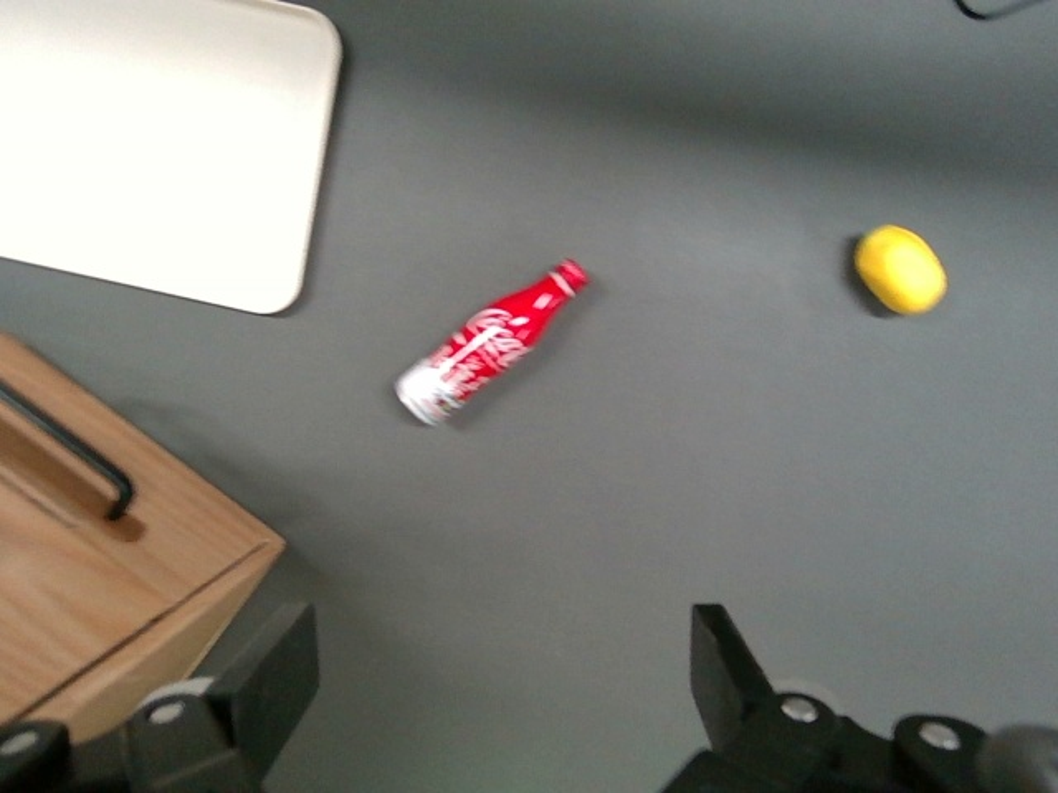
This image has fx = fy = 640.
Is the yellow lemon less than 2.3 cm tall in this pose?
no

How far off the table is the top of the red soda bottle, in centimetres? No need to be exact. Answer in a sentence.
It reaches 4 cm.

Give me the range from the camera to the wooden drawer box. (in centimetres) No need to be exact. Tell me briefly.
41 cm, roughly.

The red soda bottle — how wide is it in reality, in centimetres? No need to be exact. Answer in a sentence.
I'd put it at 5 cm.

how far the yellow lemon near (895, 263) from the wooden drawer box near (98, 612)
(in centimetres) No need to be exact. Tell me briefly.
Around 66 cm.

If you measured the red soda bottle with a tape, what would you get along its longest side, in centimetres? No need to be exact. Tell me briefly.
About 19 cm, I think.

